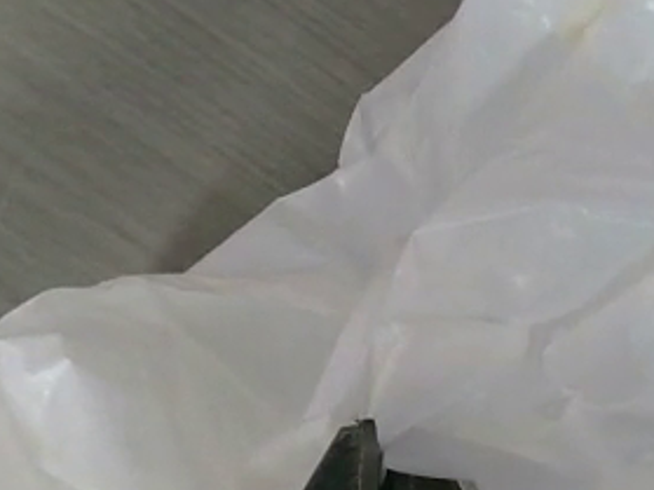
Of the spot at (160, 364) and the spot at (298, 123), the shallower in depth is the spot at (160, 364).
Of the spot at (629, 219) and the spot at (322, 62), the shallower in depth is the spot at (629, 219).
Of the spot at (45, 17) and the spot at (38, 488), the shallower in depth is the spot at (38, 488).
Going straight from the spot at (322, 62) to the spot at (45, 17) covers 0.090 metres.
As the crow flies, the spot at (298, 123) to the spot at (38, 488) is 0.174 metres.
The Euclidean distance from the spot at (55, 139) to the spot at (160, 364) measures 0.164 metres.
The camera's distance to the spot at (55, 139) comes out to 0.314 metres.
